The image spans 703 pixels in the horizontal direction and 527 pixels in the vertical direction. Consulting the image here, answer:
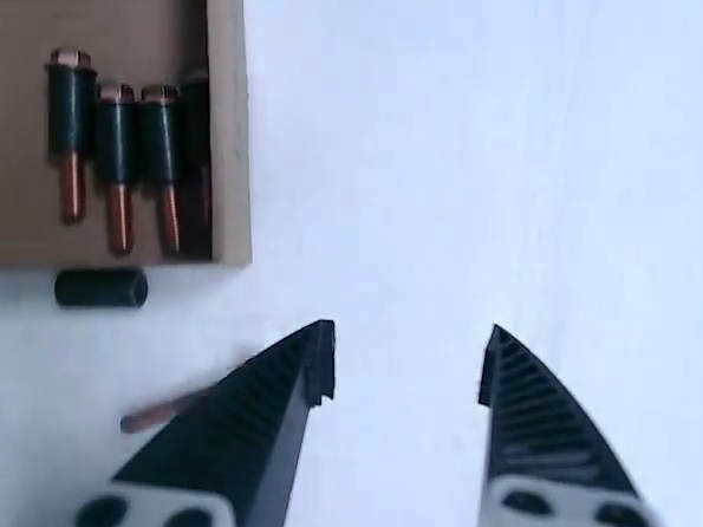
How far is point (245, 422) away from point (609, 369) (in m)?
0.203

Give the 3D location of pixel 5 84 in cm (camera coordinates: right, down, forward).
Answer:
(-15.9, -8.2, 25.0)

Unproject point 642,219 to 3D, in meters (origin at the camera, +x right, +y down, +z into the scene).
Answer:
(0.134, -0.021, 0.243)

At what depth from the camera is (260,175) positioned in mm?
250

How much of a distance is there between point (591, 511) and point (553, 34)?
229 mm

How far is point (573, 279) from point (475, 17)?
130mm

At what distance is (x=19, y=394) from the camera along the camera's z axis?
253 millimetres

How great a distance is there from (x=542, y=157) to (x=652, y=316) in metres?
0.089

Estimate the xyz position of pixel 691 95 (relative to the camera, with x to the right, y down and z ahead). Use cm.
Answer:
(15.7, -7.8, 24.2)

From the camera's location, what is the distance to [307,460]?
9.86 inches

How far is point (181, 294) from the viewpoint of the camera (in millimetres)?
251

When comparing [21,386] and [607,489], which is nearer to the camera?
[607,489]

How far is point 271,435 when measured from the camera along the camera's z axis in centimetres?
9.5

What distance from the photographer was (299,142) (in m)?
0.249

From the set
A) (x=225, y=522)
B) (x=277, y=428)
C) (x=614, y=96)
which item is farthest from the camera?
(x=614, y=96)

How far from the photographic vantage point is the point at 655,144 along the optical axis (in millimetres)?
243

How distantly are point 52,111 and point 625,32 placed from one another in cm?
25.9

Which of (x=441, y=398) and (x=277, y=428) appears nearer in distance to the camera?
(x=277, y=428)

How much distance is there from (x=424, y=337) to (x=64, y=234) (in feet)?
0.561

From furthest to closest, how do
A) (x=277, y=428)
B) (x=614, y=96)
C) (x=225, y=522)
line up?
(x=614, y=96) > (x=277, y=428) > (x=225, y=522)

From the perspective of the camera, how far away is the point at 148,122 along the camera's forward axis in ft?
0.759

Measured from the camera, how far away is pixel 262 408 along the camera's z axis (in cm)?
10.3

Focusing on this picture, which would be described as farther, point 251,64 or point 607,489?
point 251,64
